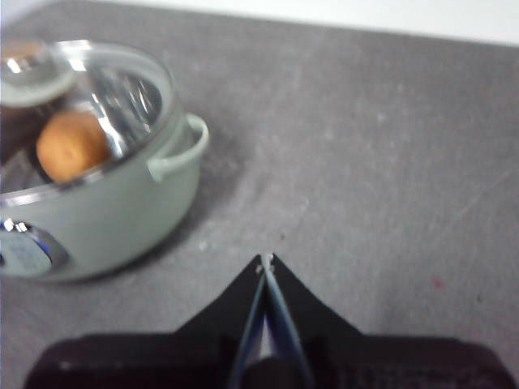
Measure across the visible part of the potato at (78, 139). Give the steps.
True size ≈ 6.8 cm
Edge pixels: (39, 161), (100, 127)
Apparent size = √((100 - 39)² + (161 - 127)²) = 70 px
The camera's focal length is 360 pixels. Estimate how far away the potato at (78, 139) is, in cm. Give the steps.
Depth = focal length × true size / apparent size = 360 × 6.8 / 70 = 35.0 cm
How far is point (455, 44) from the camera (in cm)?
65.5
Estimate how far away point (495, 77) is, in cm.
58.0
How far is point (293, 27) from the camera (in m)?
0.731
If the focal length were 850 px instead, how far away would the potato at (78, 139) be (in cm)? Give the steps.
Depth = focal length × true size / apparent size = 850 × 6.8 / 70 = 82.6 cm
